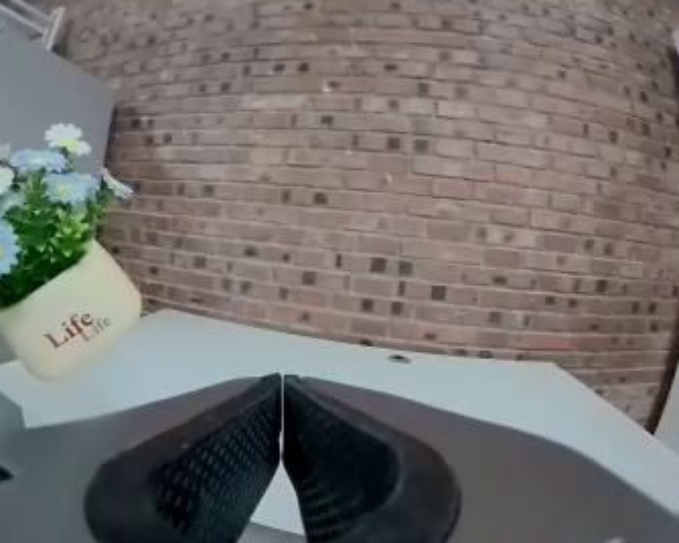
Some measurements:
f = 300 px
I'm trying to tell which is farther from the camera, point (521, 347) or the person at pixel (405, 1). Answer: Not in this picture
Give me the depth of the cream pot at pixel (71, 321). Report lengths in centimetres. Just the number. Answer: 18.1
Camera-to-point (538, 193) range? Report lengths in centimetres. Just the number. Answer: 81.9
